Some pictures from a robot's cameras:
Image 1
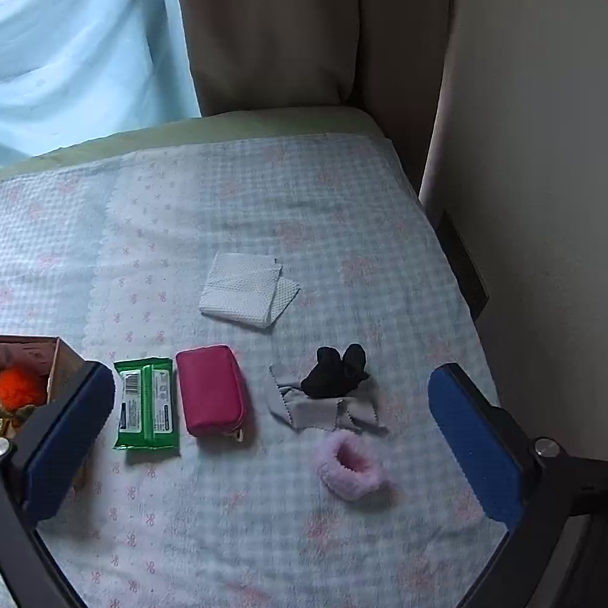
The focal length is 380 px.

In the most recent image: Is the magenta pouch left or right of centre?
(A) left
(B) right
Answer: A
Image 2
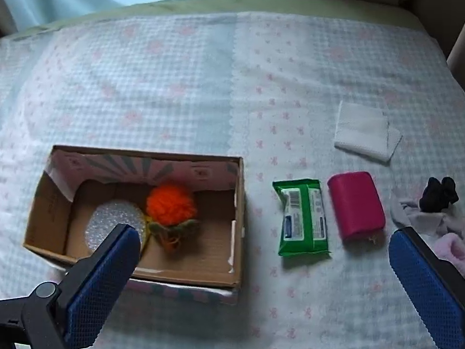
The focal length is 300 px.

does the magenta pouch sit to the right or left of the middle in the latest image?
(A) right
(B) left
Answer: A
